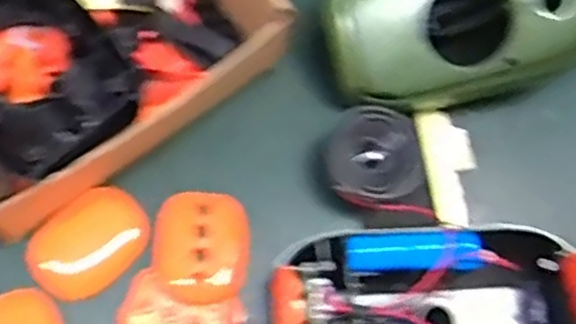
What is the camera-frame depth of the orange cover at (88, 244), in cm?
41.6
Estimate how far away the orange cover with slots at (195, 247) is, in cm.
41.4
